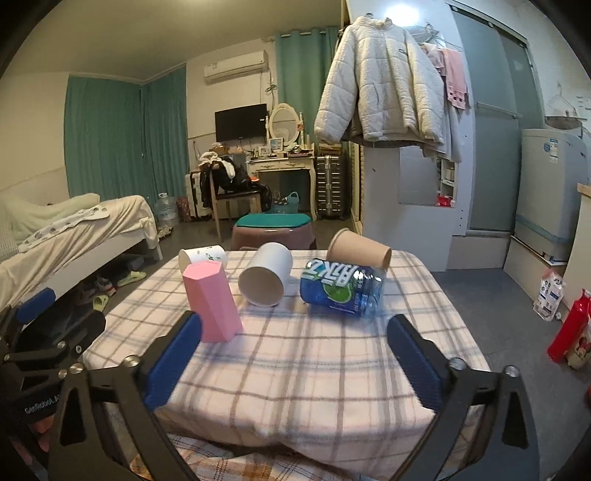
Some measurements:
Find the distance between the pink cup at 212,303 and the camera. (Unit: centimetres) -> 24.8 cm
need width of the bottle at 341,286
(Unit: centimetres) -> 6.4 cm
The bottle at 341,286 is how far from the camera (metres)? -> 0.279 m
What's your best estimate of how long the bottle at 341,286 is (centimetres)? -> 11.0 cm
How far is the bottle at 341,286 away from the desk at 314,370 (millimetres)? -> 108 mm
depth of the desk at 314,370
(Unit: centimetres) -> 22.1 cm
